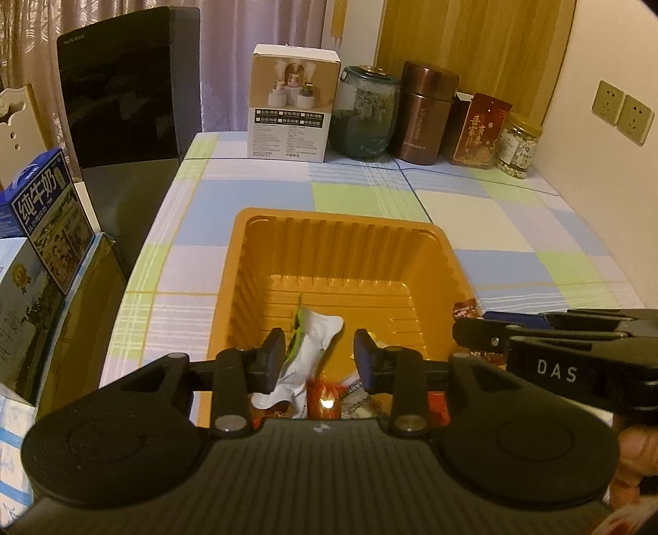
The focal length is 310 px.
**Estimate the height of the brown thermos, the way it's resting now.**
about 18 centimetres

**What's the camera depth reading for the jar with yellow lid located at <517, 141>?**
about 56 centimetres

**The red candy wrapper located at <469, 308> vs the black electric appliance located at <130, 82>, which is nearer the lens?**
the red candy wrapper

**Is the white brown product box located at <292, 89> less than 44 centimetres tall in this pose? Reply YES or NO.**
YES

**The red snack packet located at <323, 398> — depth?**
about 21 centimetres

